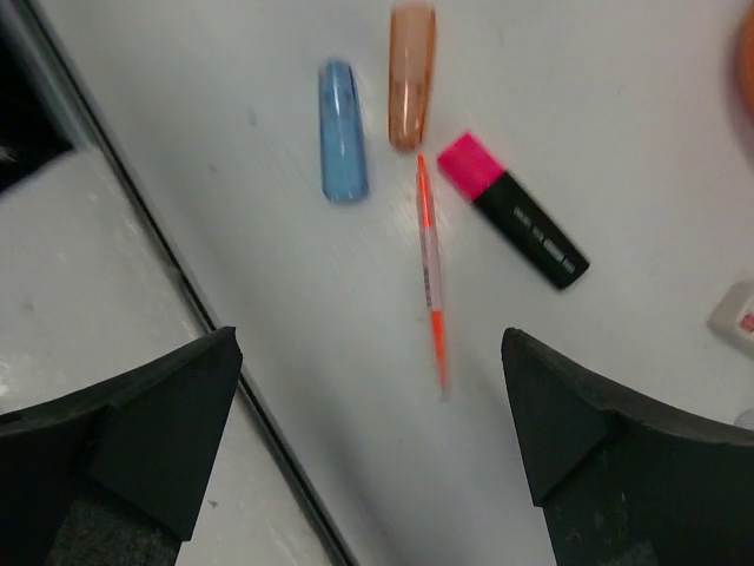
Relative to the gripper, how far over to the left or right is the orange capsule near (412, 73), in metres? Answer: 0.019m right.
Before grasping the blue capsule near (343, 131), should you move the gripper right? Answer yes or no. Answer: No.
Is the pink pen near (430, 271) on the gripper's right or left side? Answer: Right.
Along the tool's pointing axis, how far past the tip is the blue capsule near (343, 131), in metres? Answer: Approx. 0.160m.
Along the gripper's pointing direction, how far is the fingertip plane from the pink pen near (430, 271), in metres? Answer: Approx. 0.098m.
How far is it, along the gripper's heading, from the fingertips to the orange capsule near (412, 73), in metres? Answer: Approx. 0.184m.
